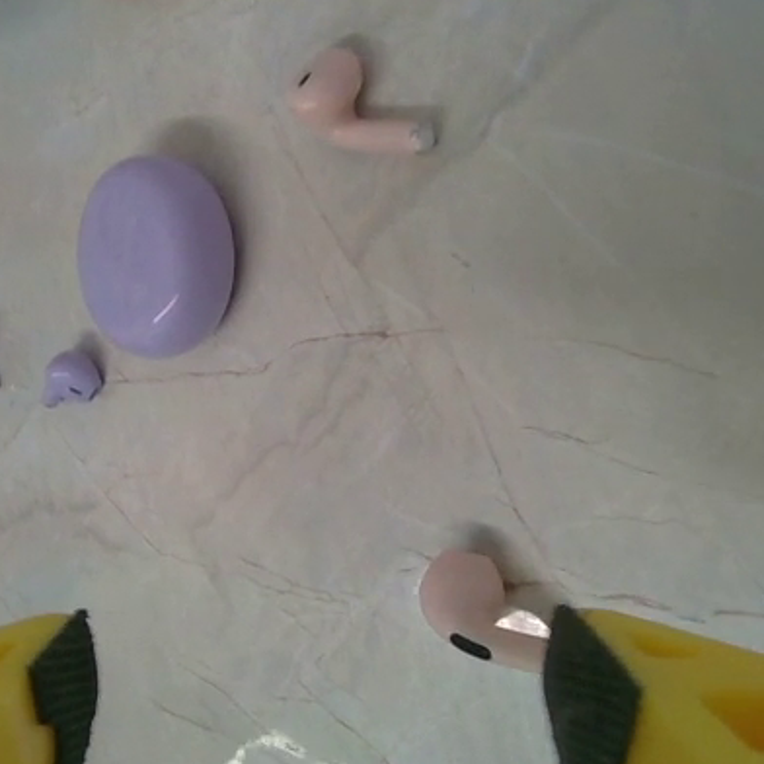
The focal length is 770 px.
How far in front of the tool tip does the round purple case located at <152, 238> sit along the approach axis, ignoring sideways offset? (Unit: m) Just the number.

0.101

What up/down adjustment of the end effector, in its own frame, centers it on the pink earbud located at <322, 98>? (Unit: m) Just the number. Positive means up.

0.053

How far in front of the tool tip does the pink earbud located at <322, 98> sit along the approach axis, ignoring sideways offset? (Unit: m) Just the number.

0.085

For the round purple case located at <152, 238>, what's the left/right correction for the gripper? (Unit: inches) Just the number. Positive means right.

-1.5

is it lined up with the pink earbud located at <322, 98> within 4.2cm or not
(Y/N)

N

